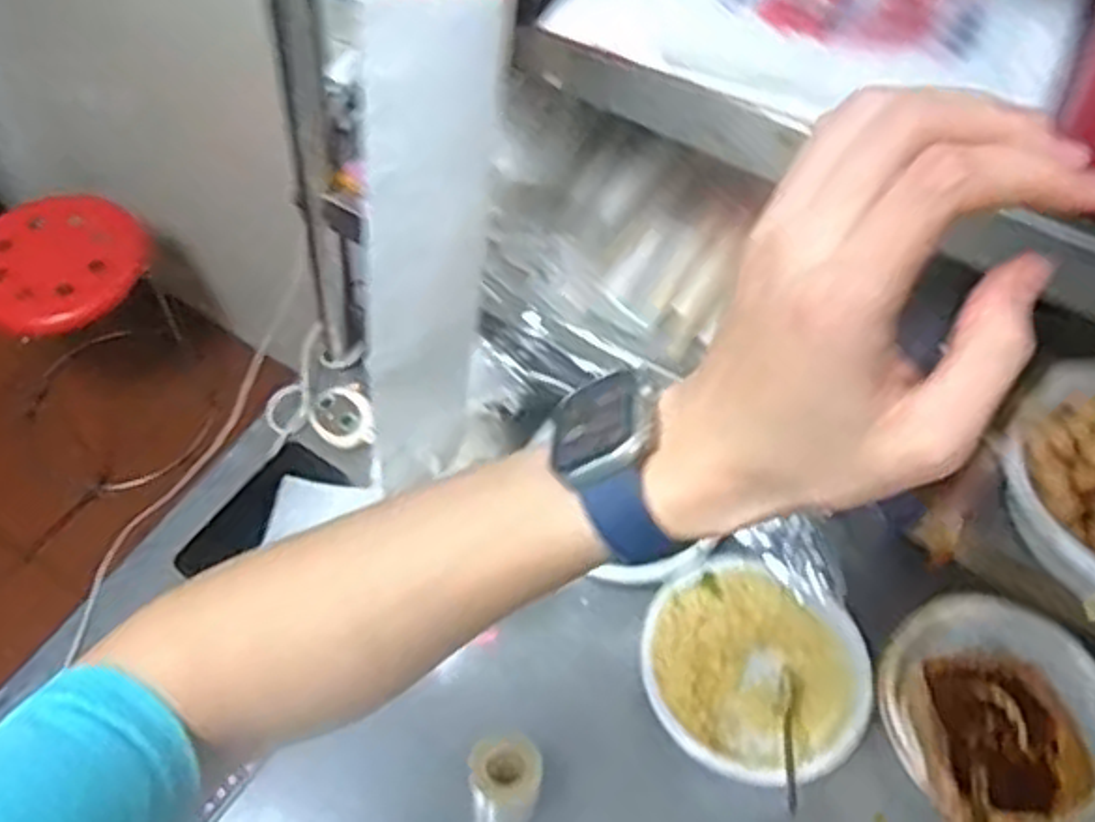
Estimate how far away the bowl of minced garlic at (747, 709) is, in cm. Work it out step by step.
Edges: (640, 670), (872, 672)
Actual span ≈ 18.2 cm
Span in pixels = sqrt((872 - 640)^2 + (672 - 670)^2) = 232 px
Focal length ≈ 1060 px
Depth = focal length * actual span / span in pixels = 1060 * 18.2 / 232 = 83.2 cm
